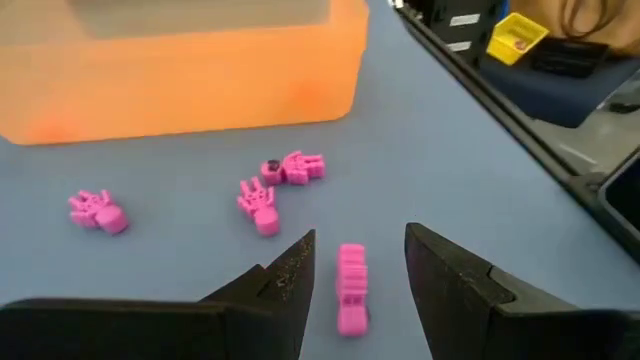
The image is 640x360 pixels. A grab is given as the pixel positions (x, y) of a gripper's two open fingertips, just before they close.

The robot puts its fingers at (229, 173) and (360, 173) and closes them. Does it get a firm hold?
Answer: Yes

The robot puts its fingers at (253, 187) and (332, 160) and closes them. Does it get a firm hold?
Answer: No

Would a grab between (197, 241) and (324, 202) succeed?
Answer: Yes

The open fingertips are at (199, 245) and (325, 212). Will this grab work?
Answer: Yes

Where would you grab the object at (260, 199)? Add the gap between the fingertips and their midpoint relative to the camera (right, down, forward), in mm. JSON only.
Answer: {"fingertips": [[233, 178], [295, 249]], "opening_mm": 60, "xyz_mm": [-32, 14, 168]}

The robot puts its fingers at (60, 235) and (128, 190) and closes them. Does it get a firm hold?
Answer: Yes

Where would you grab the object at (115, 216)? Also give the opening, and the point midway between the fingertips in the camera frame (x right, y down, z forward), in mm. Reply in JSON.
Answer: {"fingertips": [[73, 246], [130, 186]], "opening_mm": 41, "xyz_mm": [-115, 16, 169]}

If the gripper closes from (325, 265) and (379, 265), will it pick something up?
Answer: Yes

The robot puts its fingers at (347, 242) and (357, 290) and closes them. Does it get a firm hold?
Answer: No

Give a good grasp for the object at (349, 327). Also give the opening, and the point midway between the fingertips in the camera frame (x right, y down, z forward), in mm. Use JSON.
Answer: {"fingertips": [[312, 293], [392, 296]], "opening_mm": 33, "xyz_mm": [12, 46, 134]}

